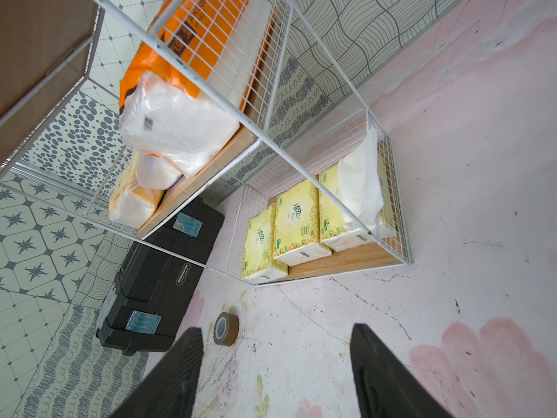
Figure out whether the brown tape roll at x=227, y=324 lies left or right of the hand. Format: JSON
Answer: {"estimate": "left"}
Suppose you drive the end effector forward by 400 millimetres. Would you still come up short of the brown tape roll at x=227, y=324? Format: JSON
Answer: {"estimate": false}
